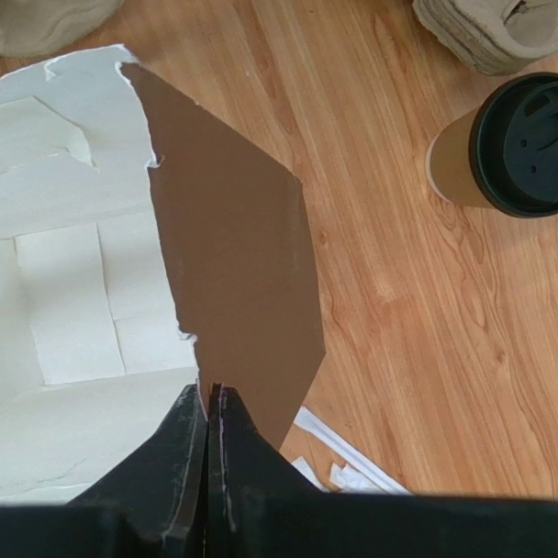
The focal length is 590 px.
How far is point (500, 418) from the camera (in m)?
0.497
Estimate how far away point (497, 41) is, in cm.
37.0
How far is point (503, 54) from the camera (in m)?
0.378
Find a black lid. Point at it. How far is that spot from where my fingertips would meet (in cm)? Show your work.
Where the fingertips would meet: at (205, 396), depth ≈ 14.9 cm
Black lid: at (540, 129), depth ≈ 35.9 cm
Forward = object depth − fingertip depth = 35.9 − 14.9 = 21.0 cm
Right of the fingertips ≈ 20.4 cm
Down from the fingertips ≈ -13.9 cm
Total distance = √(forward² + right² + down²) = √(21.0² + 20.4² + (-13.9)²) = 32.4 cm
